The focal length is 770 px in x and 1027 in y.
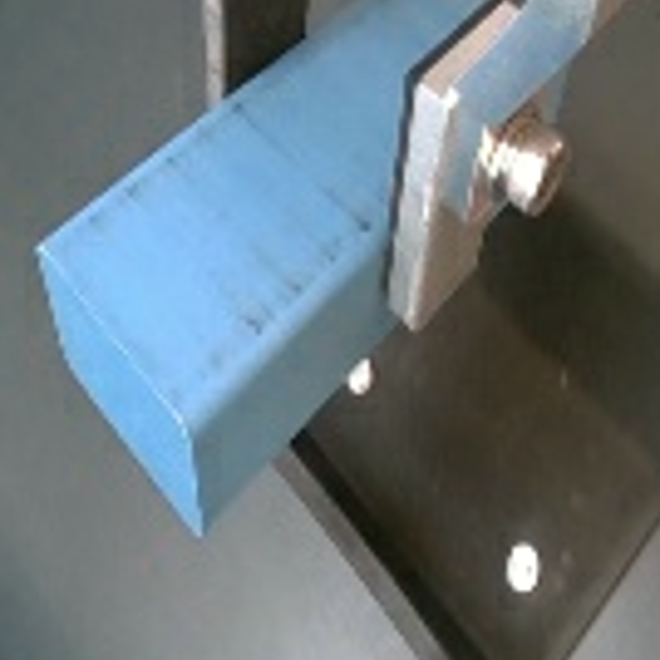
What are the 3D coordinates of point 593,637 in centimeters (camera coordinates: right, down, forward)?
(8.4, 7.4, 25.1)

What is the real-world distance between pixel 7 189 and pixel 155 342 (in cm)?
28.4

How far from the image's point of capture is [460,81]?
111 mm

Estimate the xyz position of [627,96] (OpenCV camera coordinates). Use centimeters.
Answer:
(10.6, -6.3, 28.2)

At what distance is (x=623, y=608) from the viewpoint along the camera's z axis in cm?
25.0

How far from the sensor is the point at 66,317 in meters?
0.14

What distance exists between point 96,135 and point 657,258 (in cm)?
24.3

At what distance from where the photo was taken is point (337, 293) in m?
0.13

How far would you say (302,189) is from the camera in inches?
5.52

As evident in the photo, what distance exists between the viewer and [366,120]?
151 mm

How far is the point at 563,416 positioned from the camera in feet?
0.85

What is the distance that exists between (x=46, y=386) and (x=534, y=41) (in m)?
0.28

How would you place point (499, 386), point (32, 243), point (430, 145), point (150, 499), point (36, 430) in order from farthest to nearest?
point (32, 243) > point (36, 430) > point (150, 499) > point (499, 386) > point (430, 145)

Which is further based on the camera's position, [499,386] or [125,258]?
[499,386]

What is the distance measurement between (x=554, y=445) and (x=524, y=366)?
0.88 inches

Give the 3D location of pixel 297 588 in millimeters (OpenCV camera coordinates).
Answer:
(-12, 72, 285)

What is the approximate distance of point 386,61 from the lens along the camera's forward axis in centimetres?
16.0

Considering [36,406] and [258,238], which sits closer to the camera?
[258,238]

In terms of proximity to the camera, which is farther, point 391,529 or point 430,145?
point 391,529

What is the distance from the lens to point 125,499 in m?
0.31

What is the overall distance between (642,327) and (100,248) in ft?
0.58

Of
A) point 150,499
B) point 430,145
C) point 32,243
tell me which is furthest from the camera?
point 32,243

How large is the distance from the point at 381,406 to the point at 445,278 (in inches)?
5.73
